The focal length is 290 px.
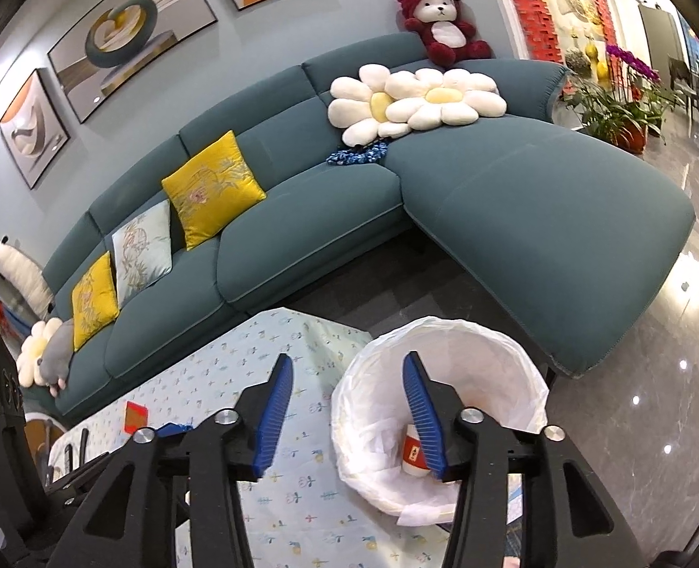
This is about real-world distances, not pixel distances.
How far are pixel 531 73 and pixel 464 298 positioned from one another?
42.24 inches

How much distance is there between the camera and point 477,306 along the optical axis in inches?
35.69

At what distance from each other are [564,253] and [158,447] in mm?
597

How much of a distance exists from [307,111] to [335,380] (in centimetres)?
127.2

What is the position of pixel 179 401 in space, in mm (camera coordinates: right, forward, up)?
(-351, 488, -240)

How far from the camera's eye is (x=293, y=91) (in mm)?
1202

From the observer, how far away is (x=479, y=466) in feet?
0.19

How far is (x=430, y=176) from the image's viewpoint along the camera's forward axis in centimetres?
78.8

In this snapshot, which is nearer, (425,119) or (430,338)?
(430,338)

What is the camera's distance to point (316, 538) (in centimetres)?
24.5

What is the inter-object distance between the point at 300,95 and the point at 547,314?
1.41 meters

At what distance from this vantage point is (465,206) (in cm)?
64.2

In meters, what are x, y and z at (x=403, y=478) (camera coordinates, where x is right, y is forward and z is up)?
(0.075, 0.327, -0.265)

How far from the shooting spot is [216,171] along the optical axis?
3.582 ft

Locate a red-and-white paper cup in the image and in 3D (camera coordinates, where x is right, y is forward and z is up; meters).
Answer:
(414,453), at (0.091, 0.349, -0.235)

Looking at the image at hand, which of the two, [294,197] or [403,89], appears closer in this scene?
[294,197]

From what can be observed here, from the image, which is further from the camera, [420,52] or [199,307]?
[420,52]

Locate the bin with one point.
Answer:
(509,373)

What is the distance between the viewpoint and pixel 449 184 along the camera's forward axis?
719 mm
